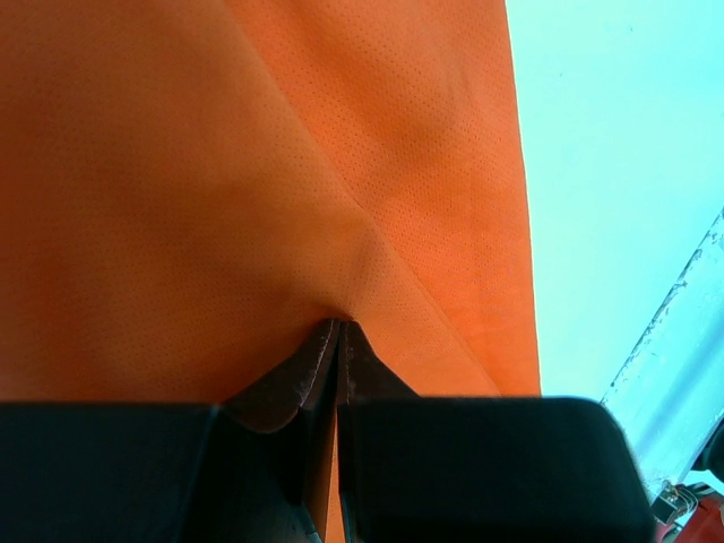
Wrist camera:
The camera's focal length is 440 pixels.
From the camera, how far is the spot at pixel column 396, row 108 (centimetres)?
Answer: Roughly 12.6 cm.
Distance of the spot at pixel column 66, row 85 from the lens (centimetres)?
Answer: Roughly 8.8 cm.
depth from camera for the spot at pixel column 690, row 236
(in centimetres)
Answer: Roughly 31.4 cm.
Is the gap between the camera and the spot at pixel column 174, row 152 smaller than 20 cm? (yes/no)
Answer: Yes.
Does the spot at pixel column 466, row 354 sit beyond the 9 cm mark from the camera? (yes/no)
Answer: Yes.
